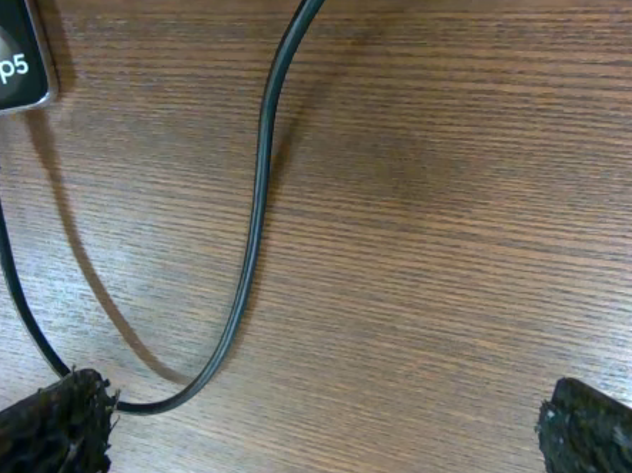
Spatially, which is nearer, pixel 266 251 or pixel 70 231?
pixel 266 251

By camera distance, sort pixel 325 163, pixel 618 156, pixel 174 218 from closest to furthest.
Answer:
pixel 618 156 → pixel 325 163 → pixel 174 218

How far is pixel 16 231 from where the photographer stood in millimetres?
206

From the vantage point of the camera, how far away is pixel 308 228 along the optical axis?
16.0cm

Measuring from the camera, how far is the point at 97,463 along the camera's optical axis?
94 millimetres

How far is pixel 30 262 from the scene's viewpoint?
0.683 feet

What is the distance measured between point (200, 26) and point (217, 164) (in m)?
0.05

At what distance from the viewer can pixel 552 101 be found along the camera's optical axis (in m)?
0.13

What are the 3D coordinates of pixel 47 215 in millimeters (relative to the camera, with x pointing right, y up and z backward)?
(-113, 9, -198)

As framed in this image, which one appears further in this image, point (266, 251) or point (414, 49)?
point (266, 251)

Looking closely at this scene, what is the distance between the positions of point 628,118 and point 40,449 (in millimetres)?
152

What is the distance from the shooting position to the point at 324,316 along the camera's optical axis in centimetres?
16.7

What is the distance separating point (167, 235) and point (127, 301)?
0.04 metres

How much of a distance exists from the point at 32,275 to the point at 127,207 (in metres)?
0.07

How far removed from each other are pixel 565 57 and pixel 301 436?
0.16m

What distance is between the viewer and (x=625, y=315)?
134 millimetres

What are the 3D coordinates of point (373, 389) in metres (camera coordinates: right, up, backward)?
(0.021, -0.056, -0.169)

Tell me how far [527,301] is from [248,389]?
111 mm

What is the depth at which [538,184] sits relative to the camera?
133 millimetres

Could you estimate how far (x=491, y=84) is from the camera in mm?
130

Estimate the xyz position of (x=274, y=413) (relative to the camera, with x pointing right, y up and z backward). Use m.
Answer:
(-0.016, -0.071, -0.187)

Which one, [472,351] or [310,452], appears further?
[310,452]

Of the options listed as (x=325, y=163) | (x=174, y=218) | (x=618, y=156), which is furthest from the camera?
(x=174, y=218)
